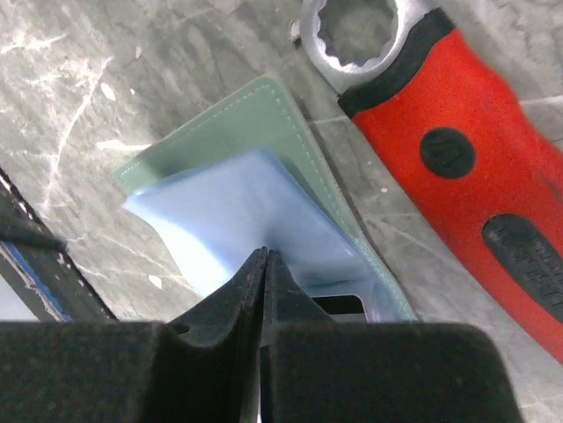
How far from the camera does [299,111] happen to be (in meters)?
0.124

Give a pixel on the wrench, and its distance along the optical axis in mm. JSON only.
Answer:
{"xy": [500, 194], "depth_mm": 93}

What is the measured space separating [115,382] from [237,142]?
119 mm

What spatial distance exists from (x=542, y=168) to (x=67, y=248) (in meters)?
0.265

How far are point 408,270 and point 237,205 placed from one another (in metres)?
0.068

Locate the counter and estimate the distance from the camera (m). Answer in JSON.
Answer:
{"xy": [33, 80], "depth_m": 0.186}

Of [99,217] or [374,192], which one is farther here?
[99,217]

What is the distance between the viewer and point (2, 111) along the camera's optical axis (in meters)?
0.213

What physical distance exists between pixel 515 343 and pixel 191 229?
131 millimetres

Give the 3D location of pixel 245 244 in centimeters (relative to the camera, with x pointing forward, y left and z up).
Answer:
(15.8, 1.5, -1.4)

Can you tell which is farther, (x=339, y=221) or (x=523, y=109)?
(x=339, y=221)

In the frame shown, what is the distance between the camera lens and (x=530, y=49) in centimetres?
8.9

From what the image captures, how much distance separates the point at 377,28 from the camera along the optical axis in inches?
4.03

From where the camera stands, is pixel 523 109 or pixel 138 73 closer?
pixel 523 109

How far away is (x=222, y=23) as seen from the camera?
4.87 inches

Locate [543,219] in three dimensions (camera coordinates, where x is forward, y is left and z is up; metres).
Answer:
(0.091, -0.063, -0.002)

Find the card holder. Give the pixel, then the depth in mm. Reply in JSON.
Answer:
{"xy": [209, 151], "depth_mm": 152}

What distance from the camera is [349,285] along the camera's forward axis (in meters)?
0.144

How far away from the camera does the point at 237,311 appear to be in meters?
0.084

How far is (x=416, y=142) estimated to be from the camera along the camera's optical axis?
9.8 cm
